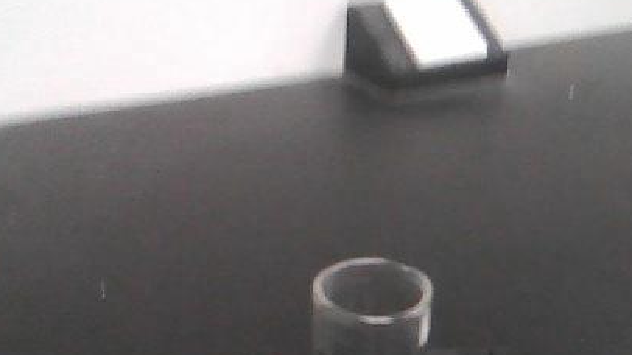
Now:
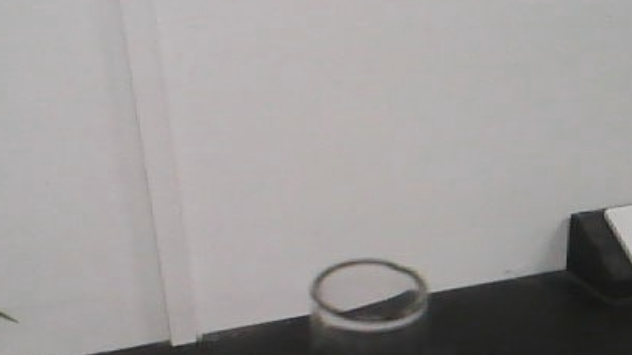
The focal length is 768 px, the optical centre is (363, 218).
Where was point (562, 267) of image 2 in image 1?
[340, 63]
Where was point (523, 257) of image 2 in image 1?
[296, 53]
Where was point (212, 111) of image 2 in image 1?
out of view
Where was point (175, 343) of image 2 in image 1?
out of view
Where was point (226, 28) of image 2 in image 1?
out of view
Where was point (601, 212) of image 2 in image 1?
out of view
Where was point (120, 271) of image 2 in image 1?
out of view
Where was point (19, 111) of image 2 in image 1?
out of view
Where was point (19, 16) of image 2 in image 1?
out of view
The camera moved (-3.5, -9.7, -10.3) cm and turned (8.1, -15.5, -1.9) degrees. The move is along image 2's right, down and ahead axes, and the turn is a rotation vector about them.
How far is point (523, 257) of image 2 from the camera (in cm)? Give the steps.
Same point in image 1: (296, 53)
Lens distortion: small
With the camera's turn undone = (296, 53) rotated by (-8.1, 15.5, 1.9) degrees = (509, 164)
Disparity in y = 164 - 257 = -93 px
Pixels from centre = 164 - 218 = -54 px
Depth = (focal length * move down - pixels from centre * move ahead) / disparity = (768 * (-9.7) - (-54) * (-10.3)) / (-93) = (-7449.6 - 556.2) / (-93) = -8005.8 / (-93) = 86.1 cm
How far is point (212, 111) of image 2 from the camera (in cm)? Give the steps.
Same point in image 1: out of view, so can't triangulate
Depth by eye ~ 70.2 cm
